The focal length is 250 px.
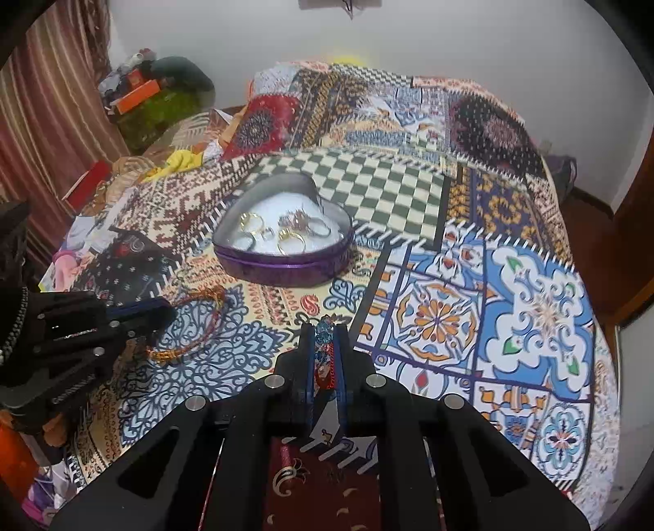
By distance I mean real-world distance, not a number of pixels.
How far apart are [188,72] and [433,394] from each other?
5.931ft

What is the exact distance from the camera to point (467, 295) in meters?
0.16

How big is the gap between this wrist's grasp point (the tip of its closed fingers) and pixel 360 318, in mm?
42

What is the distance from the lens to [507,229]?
0.20 metres

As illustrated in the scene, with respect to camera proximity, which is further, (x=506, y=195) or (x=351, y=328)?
(x=506, y=195)

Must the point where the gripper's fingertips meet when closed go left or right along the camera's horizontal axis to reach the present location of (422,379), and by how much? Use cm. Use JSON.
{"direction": "right", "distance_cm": 6.0}

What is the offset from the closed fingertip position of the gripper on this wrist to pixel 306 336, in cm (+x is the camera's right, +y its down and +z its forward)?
(-0.6, -0.8, -2.4)

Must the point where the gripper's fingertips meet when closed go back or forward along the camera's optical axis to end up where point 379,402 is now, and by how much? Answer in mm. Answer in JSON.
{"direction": "back", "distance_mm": 63}

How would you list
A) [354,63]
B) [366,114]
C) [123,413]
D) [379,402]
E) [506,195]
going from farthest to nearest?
[354,63], [366,114], [506,195], [123,413], [379,402]

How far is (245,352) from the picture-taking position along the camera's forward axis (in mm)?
147

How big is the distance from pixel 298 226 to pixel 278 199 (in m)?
0.04

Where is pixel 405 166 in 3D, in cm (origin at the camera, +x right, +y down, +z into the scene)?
(9.3, -11.2, 24.5)

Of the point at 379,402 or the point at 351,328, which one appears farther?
the point at 351,328

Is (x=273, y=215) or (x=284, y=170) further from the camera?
(x=284, y=170)

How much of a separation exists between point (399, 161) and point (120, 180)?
958 millimetres

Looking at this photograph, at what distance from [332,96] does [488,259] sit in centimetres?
51.3

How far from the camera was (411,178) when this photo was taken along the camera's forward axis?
0.772ft

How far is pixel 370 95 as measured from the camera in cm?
47.1

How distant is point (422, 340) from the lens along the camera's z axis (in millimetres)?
147

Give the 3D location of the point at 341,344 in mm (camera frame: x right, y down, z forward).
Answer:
(9, 30, 99)

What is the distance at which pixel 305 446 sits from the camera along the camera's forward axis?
0.343ft

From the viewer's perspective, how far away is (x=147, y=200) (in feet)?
0.89

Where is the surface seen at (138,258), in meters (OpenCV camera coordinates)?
(-0.186, -0.012, 0.212)

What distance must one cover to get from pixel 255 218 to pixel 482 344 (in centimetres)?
19.5

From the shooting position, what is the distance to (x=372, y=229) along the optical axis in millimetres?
209

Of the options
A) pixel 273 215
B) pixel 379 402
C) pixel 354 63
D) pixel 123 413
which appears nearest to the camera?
pixel 379 402

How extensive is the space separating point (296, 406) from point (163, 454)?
1.63 inches
